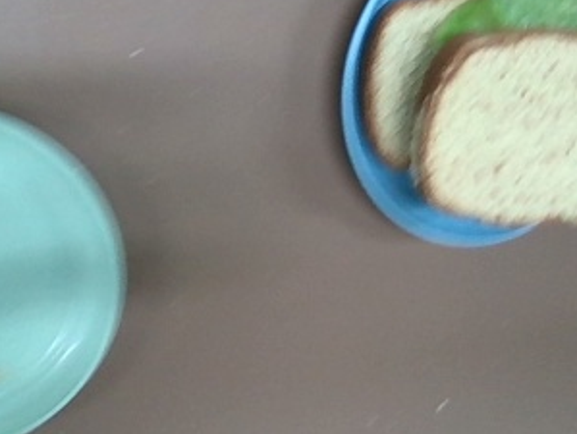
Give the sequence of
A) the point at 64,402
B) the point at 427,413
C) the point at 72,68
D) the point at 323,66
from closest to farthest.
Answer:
the point at 72,68 < the point at 64,402 < the point at 323,66 < the point at 427,413

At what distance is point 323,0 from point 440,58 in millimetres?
76

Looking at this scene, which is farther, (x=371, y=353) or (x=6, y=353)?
(x=371, y=353)

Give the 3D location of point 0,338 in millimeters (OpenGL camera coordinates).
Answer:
(-163, -70, -409)

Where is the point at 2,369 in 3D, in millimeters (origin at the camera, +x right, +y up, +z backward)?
(-164, -88, -414)

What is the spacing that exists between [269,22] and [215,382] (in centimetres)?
22.6

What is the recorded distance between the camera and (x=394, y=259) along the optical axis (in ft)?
1.658

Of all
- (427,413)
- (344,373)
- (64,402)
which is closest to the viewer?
(64,402)

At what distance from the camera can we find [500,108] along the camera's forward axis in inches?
16.74

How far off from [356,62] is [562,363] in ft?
0.960

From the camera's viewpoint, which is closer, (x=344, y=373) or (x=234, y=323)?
(x=234, y=323)

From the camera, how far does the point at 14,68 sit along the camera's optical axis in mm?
378

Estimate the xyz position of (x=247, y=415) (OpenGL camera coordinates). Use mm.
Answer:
(-28, -131, -495)

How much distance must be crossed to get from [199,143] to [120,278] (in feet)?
0.295

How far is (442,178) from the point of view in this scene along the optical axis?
1.404ft

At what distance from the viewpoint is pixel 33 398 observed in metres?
0.417

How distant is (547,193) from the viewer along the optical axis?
45.4 centimetres

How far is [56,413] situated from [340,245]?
20.5 centimetres

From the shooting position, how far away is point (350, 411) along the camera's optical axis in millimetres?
526

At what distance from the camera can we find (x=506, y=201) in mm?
448

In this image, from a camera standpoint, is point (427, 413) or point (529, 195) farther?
point (427, 413)

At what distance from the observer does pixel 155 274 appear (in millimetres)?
442
